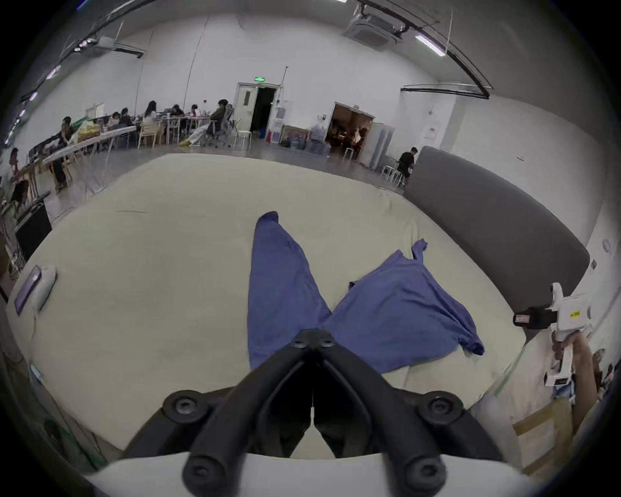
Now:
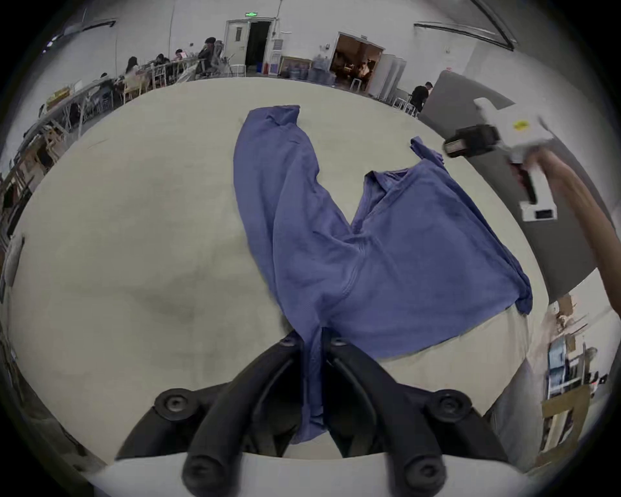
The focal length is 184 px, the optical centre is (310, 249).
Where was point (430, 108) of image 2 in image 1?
[412, 185]
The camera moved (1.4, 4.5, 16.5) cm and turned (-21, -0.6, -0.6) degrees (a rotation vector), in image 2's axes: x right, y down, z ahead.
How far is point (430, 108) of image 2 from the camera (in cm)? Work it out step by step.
Same point in image 1: (412, 185)
Lens distortion: too large to triangulate
Depth by eye ≈ 87.5 cm
